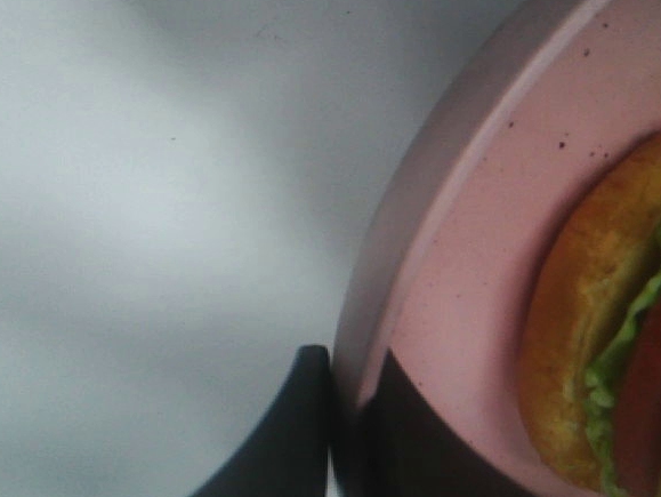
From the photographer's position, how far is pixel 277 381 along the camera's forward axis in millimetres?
250

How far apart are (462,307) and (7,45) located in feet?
0.49

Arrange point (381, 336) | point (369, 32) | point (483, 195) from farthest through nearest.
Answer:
point (369, 32)
point (483, 195)
point (381, 336)

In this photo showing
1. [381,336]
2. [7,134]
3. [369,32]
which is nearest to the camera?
[381,336]

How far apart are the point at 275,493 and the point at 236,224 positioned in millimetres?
158

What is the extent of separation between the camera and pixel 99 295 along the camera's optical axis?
204mm

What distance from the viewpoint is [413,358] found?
12.6 cm

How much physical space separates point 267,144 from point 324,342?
92mm

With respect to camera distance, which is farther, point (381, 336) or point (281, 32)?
point (281, 32)

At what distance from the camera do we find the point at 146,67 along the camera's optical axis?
0.19 meters

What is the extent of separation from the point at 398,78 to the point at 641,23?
0.427 feet

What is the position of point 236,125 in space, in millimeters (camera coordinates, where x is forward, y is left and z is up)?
(206, 34, 45)

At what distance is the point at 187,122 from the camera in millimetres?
199

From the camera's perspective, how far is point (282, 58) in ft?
0.68

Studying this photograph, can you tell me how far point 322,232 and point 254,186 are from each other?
3.6cm

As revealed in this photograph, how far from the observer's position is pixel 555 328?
0.13 m

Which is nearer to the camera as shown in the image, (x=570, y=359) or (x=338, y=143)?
(x=570, y=359)

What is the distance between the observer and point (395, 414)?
8.9 cm

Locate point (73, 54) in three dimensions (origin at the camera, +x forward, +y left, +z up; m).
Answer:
(0.178, 0.080, 0.060)

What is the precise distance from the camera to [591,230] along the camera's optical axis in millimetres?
129

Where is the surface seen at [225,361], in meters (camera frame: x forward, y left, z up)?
(0.235, 0.043, -0.046)

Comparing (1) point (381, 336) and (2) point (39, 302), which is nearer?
(1) point (381, 336)

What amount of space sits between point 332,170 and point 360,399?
5.73 inches
